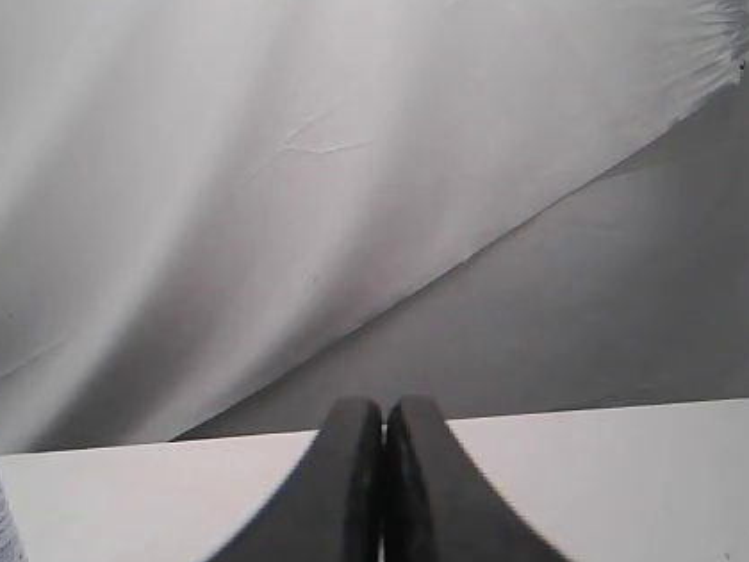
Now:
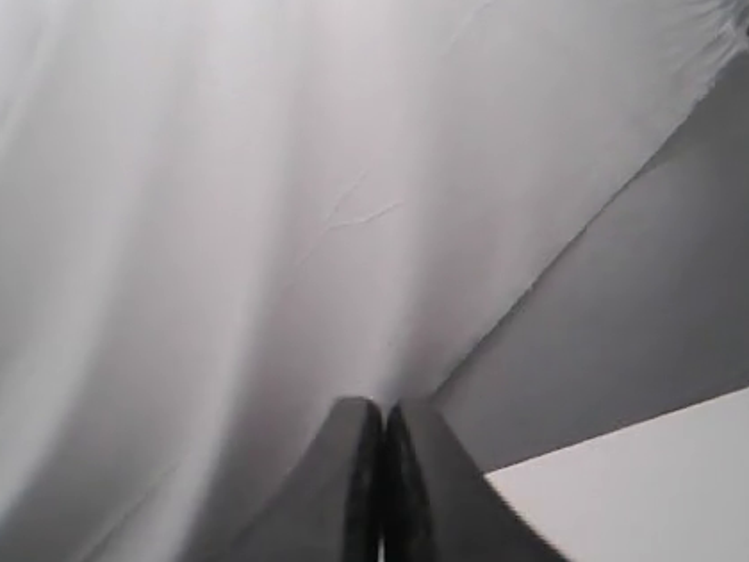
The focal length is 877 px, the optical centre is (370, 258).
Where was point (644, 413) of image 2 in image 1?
[539, 405]
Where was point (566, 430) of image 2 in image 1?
[461, 404]
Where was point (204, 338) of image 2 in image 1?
[130, 225]
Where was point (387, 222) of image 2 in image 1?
[345, 158]
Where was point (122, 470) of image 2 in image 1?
[13, 335]
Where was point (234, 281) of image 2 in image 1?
[175, 176]
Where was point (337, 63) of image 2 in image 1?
out of view
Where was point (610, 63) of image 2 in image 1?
[603, 61]
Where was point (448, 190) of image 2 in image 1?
[413, 143]
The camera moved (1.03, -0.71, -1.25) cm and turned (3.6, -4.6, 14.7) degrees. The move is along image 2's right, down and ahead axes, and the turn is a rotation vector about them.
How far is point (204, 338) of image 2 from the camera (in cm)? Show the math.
Match in image 1: (130, 225)
Lens distortion: small
Without the rotation = (130, 225) rotated by (-3.6, 4.6, -14.7) degrees = (210, 332)
Disparity in x = 210 - 204 = 6 px, too small to triangulate
Estimated depth ≈ 108.6 cm
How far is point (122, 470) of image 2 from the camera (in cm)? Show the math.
Match in image 1: (13, 335)
Lens distortion: small
Without the rotation = (13, 335) rotated by (-3.6, 4.6, -14.7) degrees = (126, 465)
Disparity in y = 465 - 470 = -5 px, too small to triangulate
Estimated depth ≈ 117.9 cm
